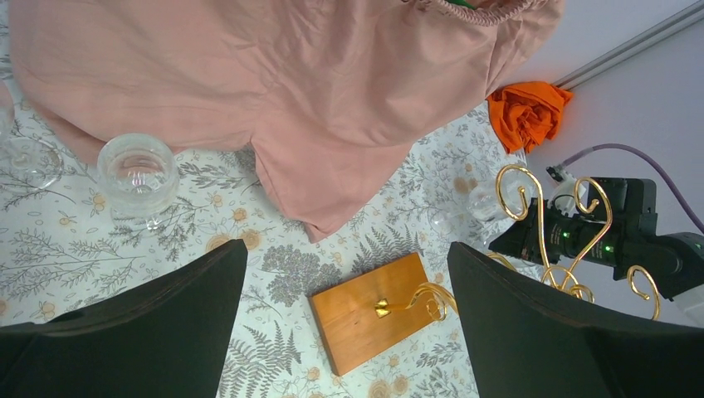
Query: Give me the depth of the point at (56, 130). A rough figure will do.
Result: 42 cm
Query: Estimate how far from the lens the point at (637, 198) is. A rough figure will do.
Result: 44 cm
Query: From where this photo was taken, how far away is the point at (22, 75)? A rough figure will do.
Result: 35 cm
Query: Camera-to-point at (411, 331) range? A rough figure will do.
Result: 58 cm
